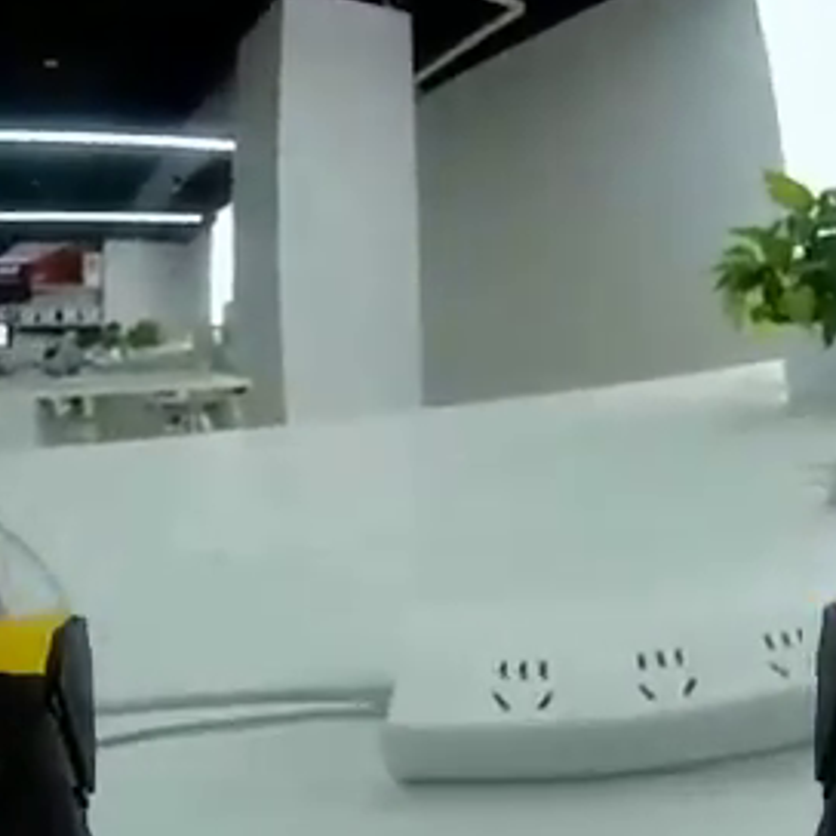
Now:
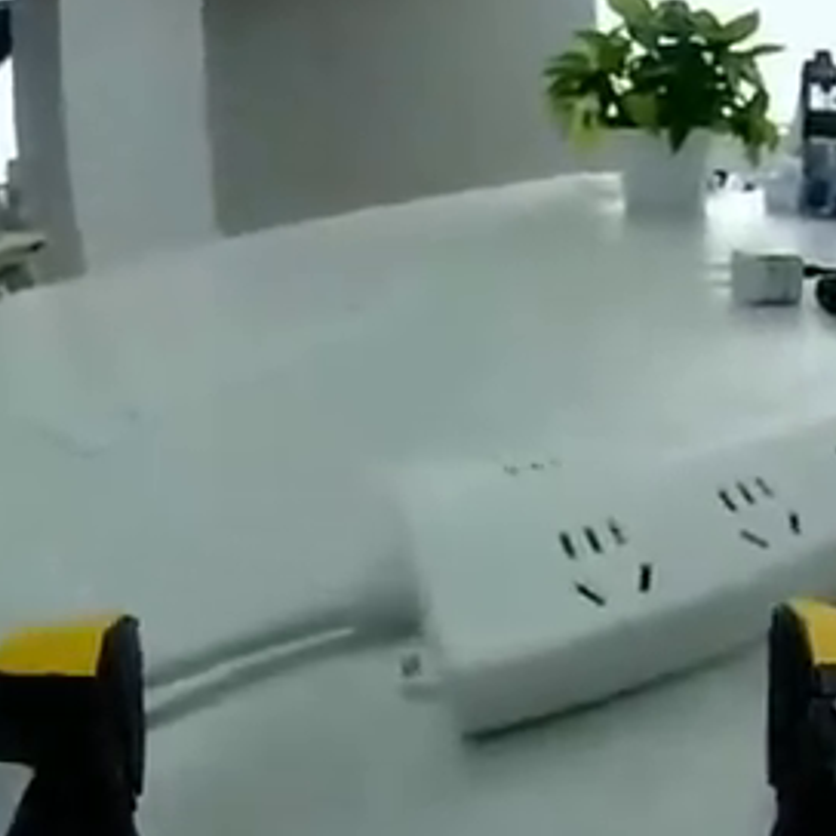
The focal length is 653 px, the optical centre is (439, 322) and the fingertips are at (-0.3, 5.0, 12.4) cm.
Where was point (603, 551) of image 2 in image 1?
[529, 680]
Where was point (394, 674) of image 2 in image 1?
[371, 737]
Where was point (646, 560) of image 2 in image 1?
[552, 692]
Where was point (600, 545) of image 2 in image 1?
[529, 676]
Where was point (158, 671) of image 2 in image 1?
[172, 700]
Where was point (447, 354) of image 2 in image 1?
[541, 531]
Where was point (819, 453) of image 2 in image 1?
[753, 632]
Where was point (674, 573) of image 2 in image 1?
[576, 704]
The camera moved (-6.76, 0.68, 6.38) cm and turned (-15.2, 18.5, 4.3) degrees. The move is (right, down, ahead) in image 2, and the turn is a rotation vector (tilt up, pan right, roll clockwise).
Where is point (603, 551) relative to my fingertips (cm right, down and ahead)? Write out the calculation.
Same point in image 1: (529, 680)
Lens distortion: significant, but it mostly cancels in the depth
With the camera's turn undone = (529, 680) rotated by (15.2, -18.5, -4.3) degrees = (335, 480)
Parallax in x = 335 − 603 = -268 px
Pixels from centre = 335 − 439 = -104 px
Depth = (focal length × move right − pixels from centre × move ahead) ÷ parallax = (653 × (-6.76) − (-104) × 6.38) ÷ (-268) = (-4414.28 − (-663.52)) ÷ (-268) = -3750.76 ÷ (-268) = 14.0 cm
Right of the camera ≈ 3.8 cm
Down from the camera ≈ 5.3 cm
Offset = (right, down, depth) − fingertips = (3.8, 5.3, 14.0) − (-0.3, 5.0, 12.4) = (4.1, 0.3, 1.6) cm
Would closing now pinch that exact spot? no
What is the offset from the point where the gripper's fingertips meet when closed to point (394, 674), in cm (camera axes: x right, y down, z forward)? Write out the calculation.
Same point in image 1: (371, 737)
Lens distortion: significant, but it mostly cancels in the depth
With the camera's turn undone = (371, 737) rotated by (15.2, -18.5, -4.3) degrees = (190, 556)
Parallax in x = 190 − 394 = -204 px
Pixels from centre = 190 − 439 = -249 px
Depth = (focal length × move right − pixels from centre × move ahead) ÷ parallax = (653 × (-6.76) − (-249) × 6.38) ÷ (-204) = (-4414.28 − (-1588.62)) ÷ (-204) = -2825.66 ÷ (-204) = 13.9 cm
Right of the camera ≈ -1.0 cm
Down from the camera ≈ 8.4 cm
Offset = (right, down, depth) − fingertips = (-1.0, 8.4, 13.9) − (-0.3, 5.0, 12.4) = (-0.7, 3.4, 1.5) cm
Would closing now pinch that exact spot? no
